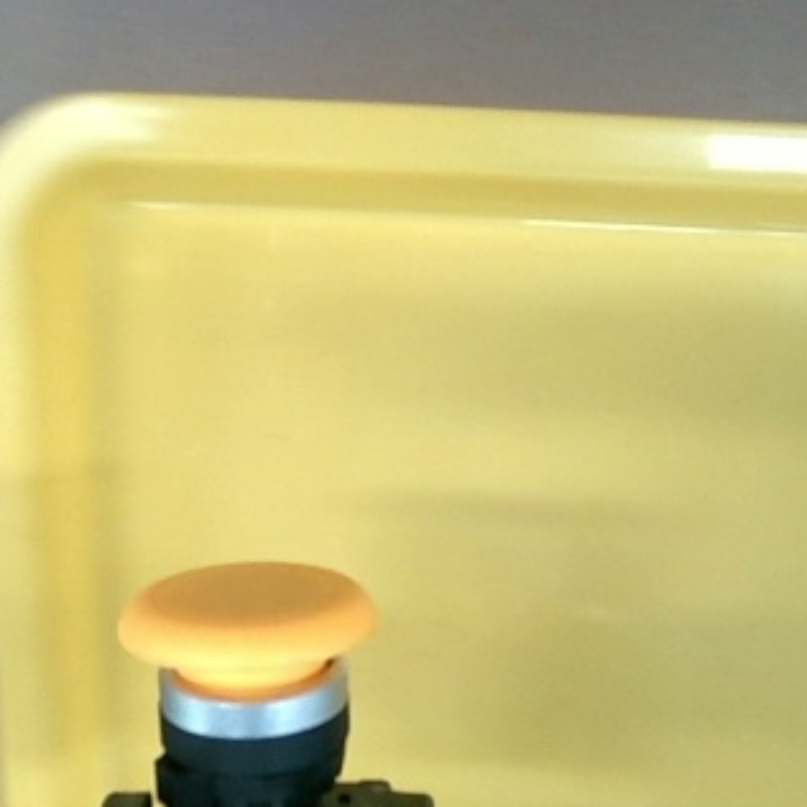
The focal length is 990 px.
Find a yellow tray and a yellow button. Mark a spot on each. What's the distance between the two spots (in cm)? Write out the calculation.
Yellow tray: at (721, 448), depth ≈ 27.1 cm
Yellow button: at (243, 629), depth ≈ 14.6 cm
Gap across the image ≈ 12.4 cm
Depth gap = 27.1 - 14.6 = 12.5 cm
Distance = √(gap across the image² + depth gap²) = √(12.4² + 12.5²) = 17.6 cm
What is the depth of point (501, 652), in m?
0.289
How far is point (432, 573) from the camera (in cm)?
28.2
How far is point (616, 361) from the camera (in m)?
0.264
